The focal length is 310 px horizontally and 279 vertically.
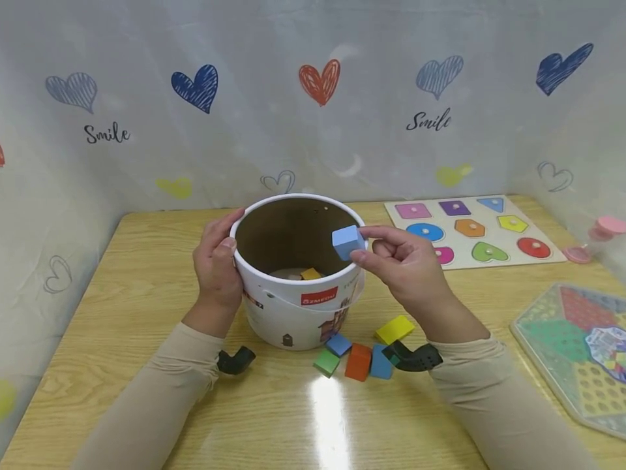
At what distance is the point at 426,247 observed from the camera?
369 mm

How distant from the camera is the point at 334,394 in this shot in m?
0.46

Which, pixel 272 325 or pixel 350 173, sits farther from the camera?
pixel 350 173

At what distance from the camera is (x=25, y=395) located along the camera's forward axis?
1.342 feet

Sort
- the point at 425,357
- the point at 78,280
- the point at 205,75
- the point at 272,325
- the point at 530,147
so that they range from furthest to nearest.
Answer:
the point at 530,147 > the point at 78,280 > the point at 205,75 > the point at 272,325 > the point at 425,357

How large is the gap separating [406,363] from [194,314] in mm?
264

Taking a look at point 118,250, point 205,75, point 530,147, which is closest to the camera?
point 205,75

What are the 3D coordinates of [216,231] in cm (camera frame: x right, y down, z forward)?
(-12.8, -0.5, 39.8)

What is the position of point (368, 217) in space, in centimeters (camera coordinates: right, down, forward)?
(12.6, -4.5, 73.6)

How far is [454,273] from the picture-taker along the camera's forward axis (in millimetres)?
626

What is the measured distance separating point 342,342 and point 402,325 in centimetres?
10.7

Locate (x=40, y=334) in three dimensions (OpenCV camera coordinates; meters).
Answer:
(-0.429, 0.175, 0.443)

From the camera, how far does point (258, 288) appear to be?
1.209 feet

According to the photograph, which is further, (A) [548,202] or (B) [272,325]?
(A) [548,202]

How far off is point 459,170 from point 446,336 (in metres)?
0.48

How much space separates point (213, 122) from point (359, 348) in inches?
19.64

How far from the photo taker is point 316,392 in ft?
1.49

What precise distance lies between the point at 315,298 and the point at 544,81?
57.5cm

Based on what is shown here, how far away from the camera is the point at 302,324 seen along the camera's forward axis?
1.387 feet

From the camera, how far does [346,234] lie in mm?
370

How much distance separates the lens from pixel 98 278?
1.881 ft

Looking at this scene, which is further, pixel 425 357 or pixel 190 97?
pixel 190 97

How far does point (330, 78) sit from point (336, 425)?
0.59 meters
